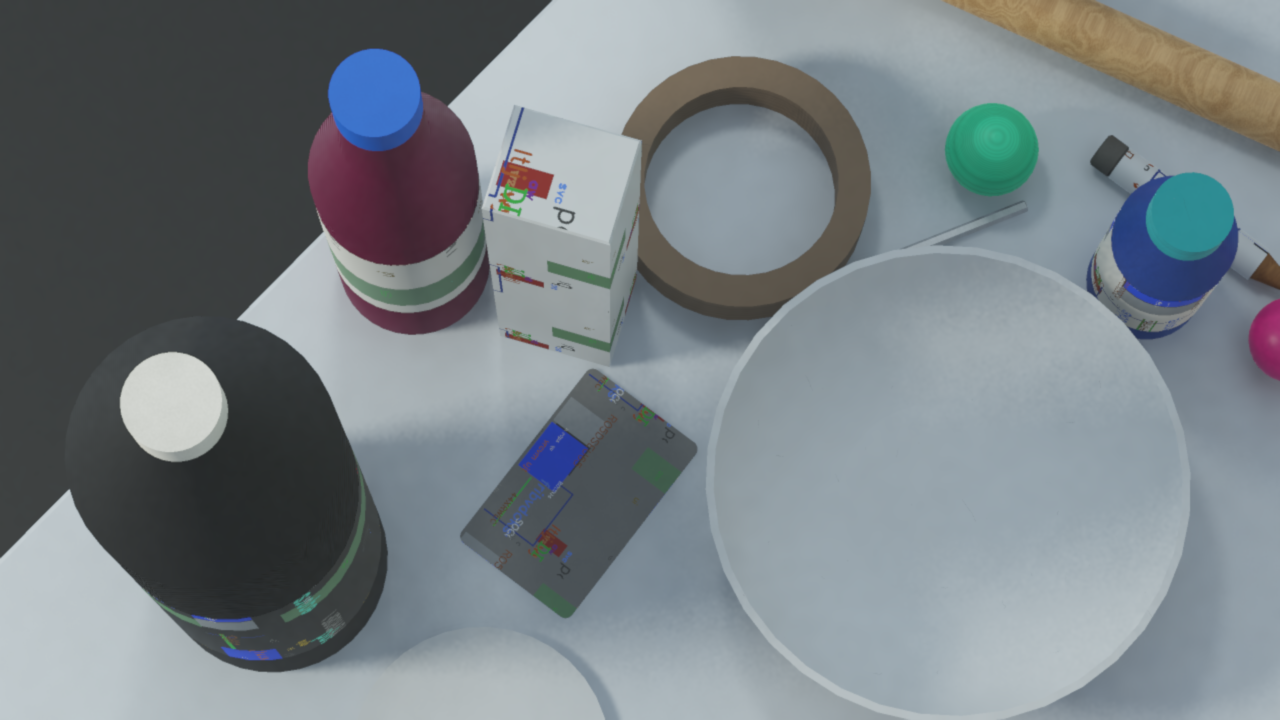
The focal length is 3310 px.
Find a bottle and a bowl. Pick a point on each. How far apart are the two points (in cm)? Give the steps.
Bottle: pixel (399, 197), depth ≈ 113.9 cm
Bowl: pixel (948, 484), depth ≈ 128.6 cm
Gap across the image ≈ 22.8 cm
Depth gap = 128.6 − 113.9 = 14.7 cm
Straight-line distance = √(gap across the image² + depth gap²) = √(22.8² + 14.7²) = 27.1 cm
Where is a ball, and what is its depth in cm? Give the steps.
Position in the image: (991, 149)
Edges: (945, 149), (1038, 149)
Size in pixels = 1038 − 945 = 93 px
Physical size ≈ 3.6 cm
Distance = focal length × physical size / size in pixels = 3310 × 3.6 / 93 = 128.1 cm
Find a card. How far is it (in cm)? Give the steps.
Position in the image: (578, 493)
Edges: (512, 579), (645, 406)
Size in pixels = √((645 − 512)² + (579 − 406)²) = 218 px
Physical size ≈ 8.5 cm
Distance = focal length × physical size / size in pixels = 3310 × 8.5 / 218 = 129.1 cm
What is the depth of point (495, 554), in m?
1.282
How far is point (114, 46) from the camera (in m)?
1.963
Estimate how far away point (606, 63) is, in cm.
132.5
